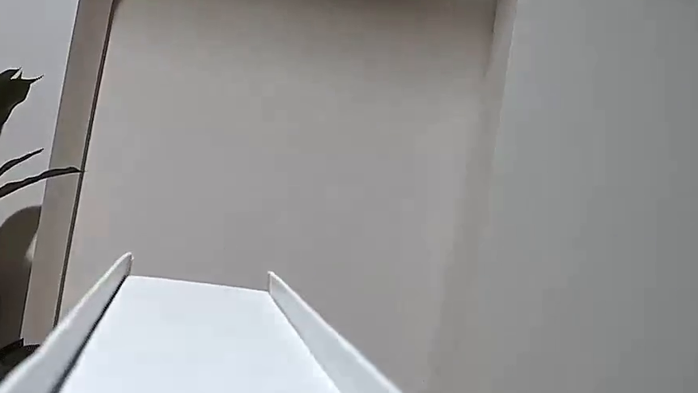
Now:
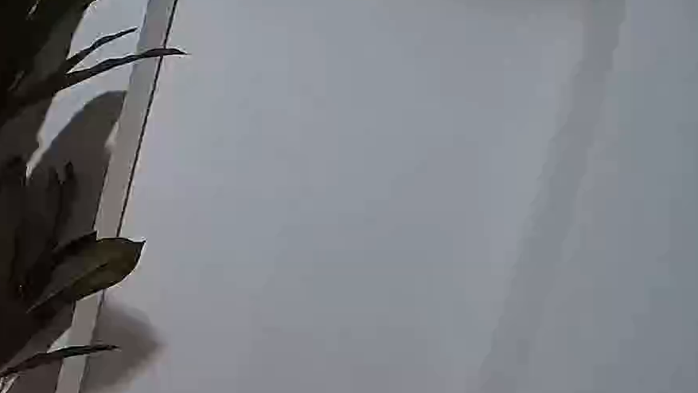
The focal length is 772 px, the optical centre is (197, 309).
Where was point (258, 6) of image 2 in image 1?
[168, 116]
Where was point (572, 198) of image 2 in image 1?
[471, 274]
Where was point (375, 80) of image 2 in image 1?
[282, 175]
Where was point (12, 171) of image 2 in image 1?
out of view
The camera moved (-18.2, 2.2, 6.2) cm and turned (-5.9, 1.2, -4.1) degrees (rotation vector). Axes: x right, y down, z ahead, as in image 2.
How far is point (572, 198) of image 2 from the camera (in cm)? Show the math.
Same point in image 1: (471, 274)
Lens distortion: too large to triangulate
Depth: about 131.8 cm
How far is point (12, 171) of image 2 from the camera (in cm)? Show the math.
Same point in image 1: out of view, so can't triangulate
Depth: about 136.8 cm
